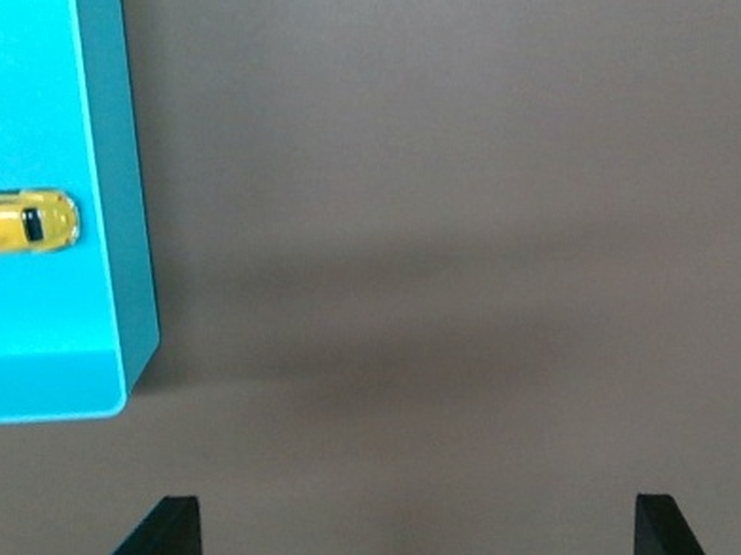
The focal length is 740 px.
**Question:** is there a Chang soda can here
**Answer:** Nope.

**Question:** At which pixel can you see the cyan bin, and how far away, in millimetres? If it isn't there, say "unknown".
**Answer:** (114, 224), 477 mm

